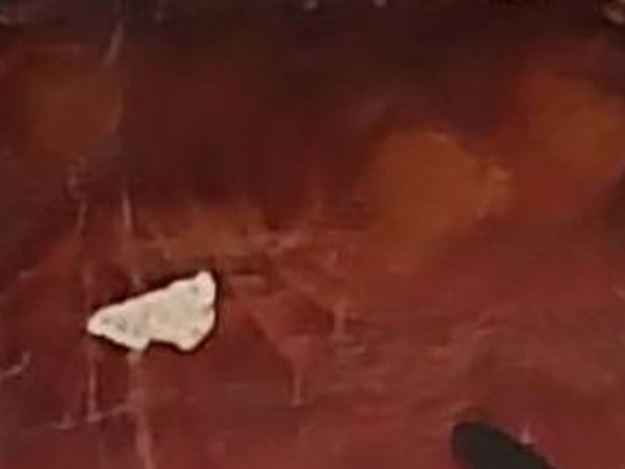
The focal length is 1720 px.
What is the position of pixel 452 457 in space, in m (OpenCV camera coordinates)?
(0.044, 0.071, 0.544)

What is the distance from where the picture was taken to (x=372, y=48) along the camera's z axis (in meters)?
0.669

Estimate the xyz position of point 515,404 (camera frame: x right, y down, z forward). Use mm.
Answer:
(66, 55, 556)

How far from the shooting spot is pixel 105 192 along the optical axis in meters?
0.613

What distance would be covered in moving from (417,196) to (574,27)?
0.113 metres

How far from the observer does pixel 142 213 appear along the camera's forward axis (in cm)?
60.6

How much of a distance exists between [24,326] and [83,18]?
0.149 metres

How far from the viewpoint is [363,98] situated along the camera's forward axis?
64.9cm

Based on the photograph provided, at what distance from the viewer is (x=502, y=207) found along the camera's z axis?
0.612 meters

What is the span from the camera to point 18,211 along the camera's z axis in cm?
60.9

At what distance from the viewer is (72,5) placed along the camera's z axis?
0.678 metres

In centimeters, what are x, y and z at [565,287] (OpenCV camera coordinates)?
(8.7, 1.8, 59.0)

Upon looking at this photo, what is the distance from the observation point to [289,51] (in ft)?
2.186

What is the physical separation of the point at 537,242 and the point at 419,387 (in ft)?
0.248

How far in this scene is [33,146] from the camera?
62.9 cm

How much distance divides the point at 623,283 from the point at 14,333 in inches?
8.19

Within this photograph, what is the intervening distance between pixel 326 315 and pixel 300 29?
0.467 feet
